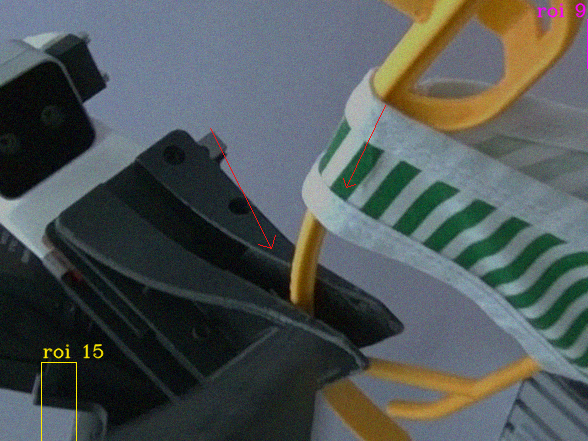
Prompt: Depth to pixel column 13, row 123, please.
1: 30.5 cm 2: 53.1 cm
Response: 1

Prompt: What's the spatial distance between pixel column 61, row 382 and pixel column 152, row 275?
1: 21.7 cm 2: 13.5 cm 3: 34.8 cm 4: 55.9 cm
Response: 2

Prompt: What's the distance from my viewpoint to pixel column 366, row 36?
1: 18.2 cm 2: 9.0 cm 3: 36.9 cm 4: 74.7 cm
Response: 4

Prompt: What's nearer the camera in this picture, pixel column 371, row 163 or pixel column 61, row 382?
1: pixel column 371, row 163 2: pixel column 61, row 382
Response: 1

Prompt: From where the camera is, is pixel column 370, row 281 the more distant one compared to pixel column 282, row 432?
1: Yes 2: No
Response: 1

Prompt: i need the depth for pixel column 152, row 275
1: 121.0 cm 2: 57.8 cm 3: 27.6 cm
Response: 3

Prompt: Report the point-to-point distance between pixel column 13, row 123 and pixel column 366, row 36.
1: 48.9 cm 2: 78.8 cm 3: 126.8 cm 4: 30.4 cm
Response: 1

